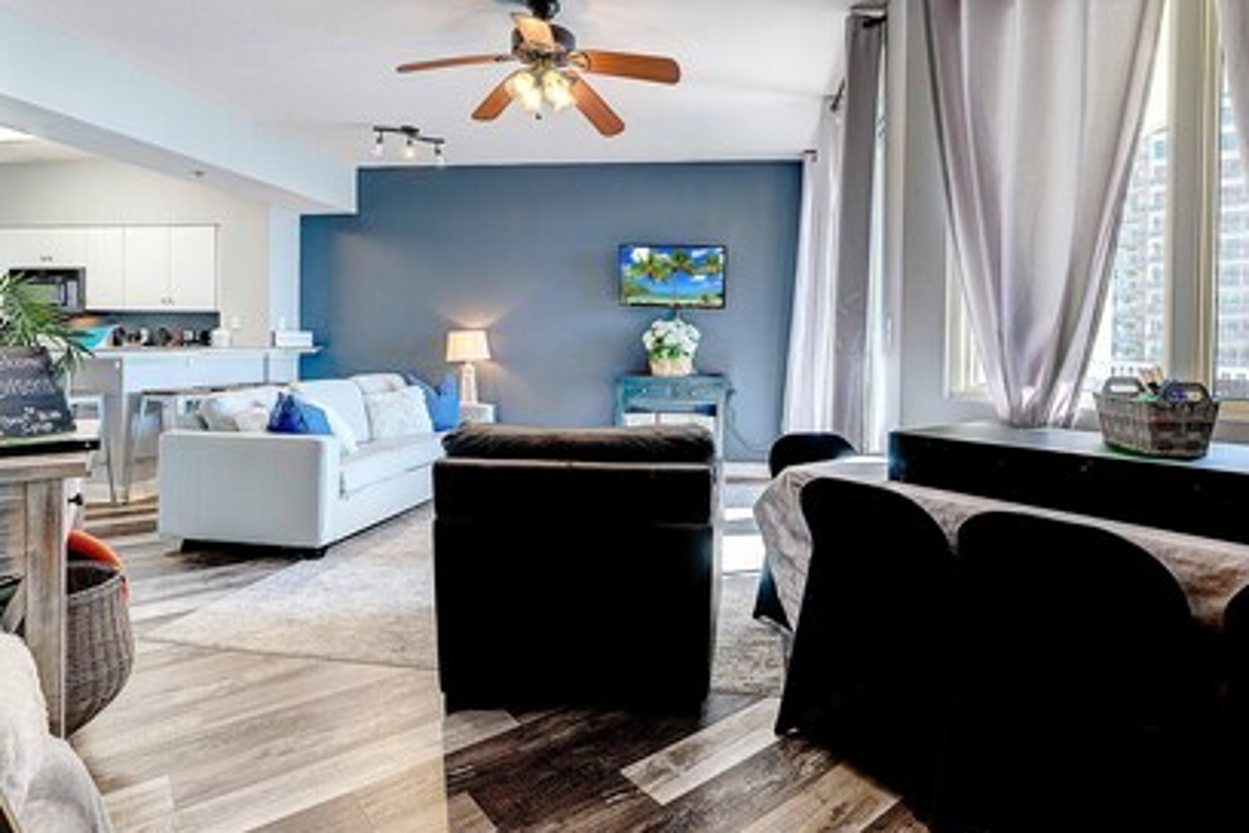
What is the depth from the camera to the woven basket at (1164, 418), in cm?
149.5
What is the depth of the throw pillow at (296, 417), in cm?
367.5
